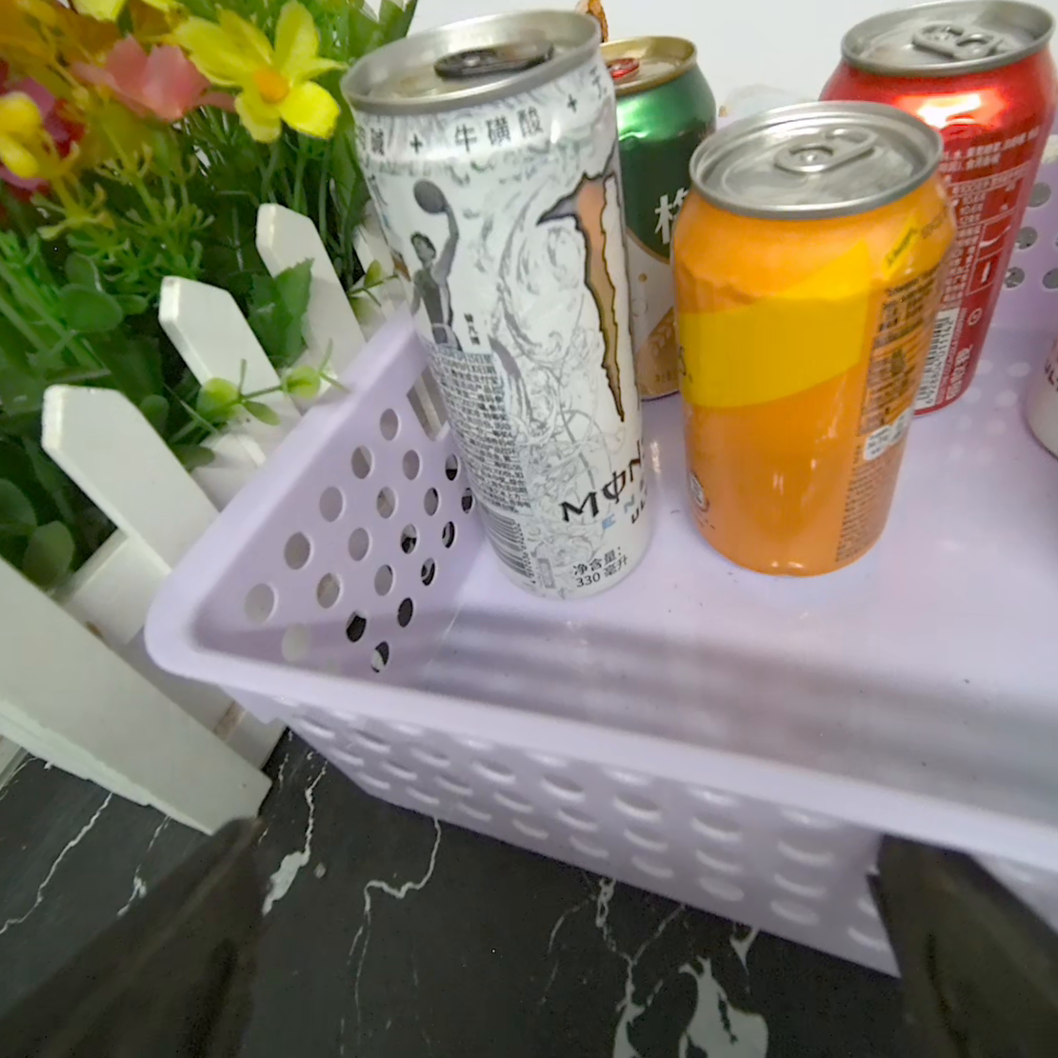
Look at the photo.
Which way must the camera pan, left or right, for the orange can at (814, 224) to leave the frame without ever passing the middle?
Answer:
left
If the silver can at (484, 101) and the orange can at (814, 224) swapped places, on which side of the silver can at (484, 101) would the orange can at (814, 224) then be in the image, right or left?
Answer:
left
